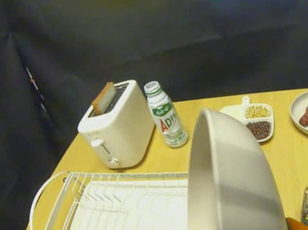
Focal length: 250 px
> Which of these is closer to the viewer: the bottle at 166,114 or the plate at 241,221?
plate
> Which of these is closer to the viewer: the spot at 209,17 or the white toaster at 118,126?
white toaster at 118,126
> Which of these is closer to the viewer: the spot at 199,32 or the spot at 123,74?
spot at 199,32
> Which of these is closer to the viewer: the spot at 64,212 or the spot at 163,70?
spot at 64,212
> Which of these is closer to the viewer: the spot at 271,146 or the spot at 129,28?
spot at 271,146
> distance from the white toaster at 118,126 to the bottle at 166,114 in m? Just the number.
0.116
